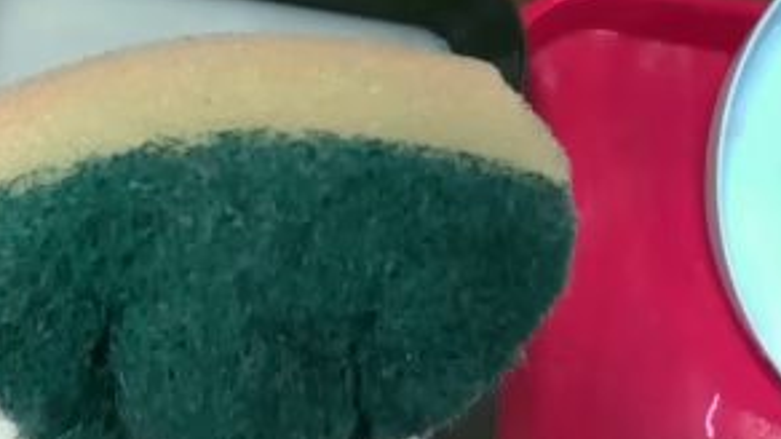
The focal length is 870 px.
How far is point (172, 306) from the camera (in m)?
0.07
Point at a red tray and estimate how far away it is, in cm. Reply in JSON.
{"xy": [659, 434], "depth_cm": 28.4}
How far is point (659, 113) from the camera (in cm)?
30.0
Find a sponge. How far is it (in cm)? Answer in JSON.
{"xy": [231, 234], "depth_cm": 6.5}
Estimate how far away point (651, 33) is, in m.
0.30
